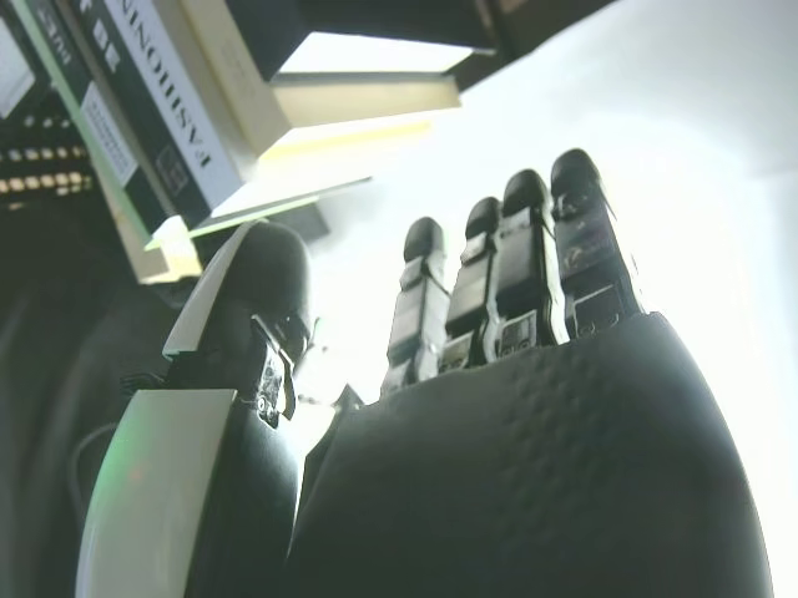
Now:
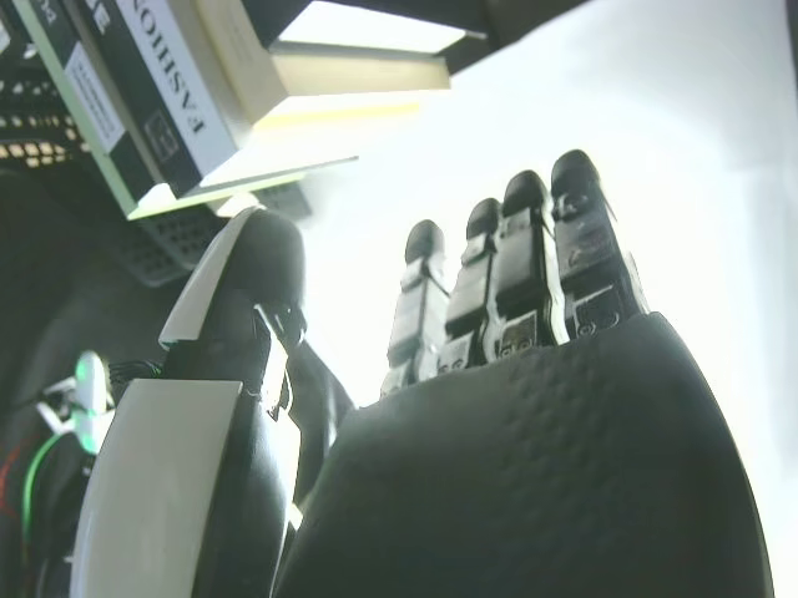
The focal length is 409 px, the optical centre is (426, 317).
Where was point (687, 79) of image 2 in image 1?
[708, 83]
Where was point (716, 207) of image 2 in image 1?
[744, 214]
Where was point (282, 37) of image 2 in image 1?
[283, 70]
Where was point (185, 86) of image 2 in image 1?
[191, 122]
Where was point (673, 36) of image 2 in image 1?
[691, 40]
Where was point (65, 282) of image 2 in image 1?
[96, 305]
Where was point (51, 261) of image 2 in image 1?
[83, 285]
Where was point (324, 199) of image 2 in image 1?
[342, 219]
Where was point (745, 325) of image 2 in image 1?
[781, 337]
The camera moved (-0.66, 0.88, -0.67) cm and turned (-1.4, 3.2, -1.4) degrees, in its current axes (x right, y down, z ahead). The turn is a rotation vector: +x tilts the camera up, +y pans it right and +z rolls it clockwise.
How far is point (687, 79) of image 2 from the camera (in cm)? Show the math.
In image 1: (708, 83)
Lens distortion: small
Without the rotation = (708, 83) rotated by (1.4, -3.2, 1.4) degrees = (685, 85)
Parallax in y = 85 − 79 = 6 px, too small to triangulate
Estimated depth ≈ 35.5 cm
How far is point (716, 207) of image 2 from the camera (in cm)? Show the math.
In image 1: (744, 214)
Lens distortion: small
Without the rotation = (744, 214) rotated by (1.4, -3.2, 1.4) degrees = (713, 215)
Parallax in y = 215 − 207 = 8 px, too small to triangulate
Estimated depth ≈ 39.1 cm
